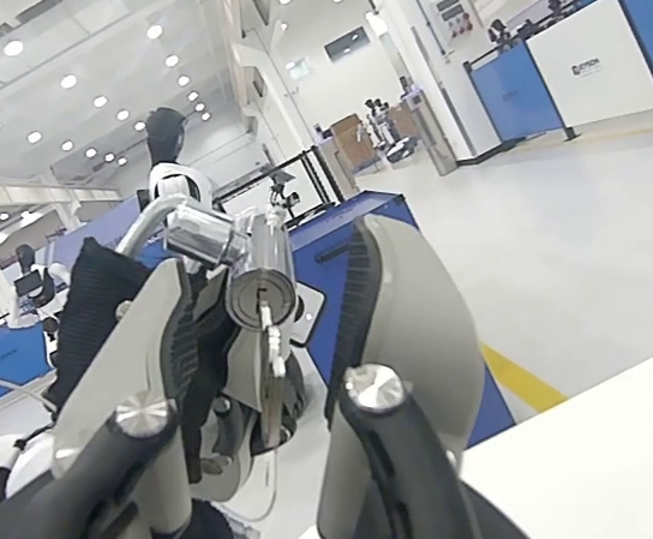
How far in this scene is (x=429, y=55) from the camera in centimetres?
433.9

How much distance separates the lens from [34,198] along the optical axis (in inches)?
222.65

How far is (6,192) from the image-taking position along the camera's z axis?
5.716 metres

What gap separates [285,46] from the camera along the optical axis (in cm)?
606.7

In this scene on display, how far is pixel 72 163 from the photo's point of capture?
5.891 meters

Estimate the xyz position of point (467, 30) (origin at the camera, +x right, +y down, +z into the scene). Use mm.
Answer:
(1002, -1749, 4374)

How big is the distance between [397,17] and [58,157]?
3882 mm

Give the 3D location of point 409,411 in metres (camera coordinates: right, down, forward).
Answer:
(0.012, 0.020, 0.089)

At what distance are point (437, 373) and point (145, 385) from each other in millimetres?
49

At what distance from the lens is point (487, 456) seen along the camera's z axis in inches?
28.07

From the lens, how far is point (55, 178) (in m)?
5.906

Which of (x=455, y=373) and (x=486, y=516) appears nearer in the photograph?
(x=486, y=516)

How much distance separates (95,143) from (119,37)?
122.3cm

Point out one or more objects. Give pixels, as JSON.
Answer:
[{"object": "key", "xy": [274, 369]}, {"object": "shiny lock", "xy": [255, 253]}]

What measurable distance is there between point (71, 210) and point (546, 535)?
5.755 metres

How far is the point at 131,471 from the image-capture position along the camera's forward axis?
0.255 ft
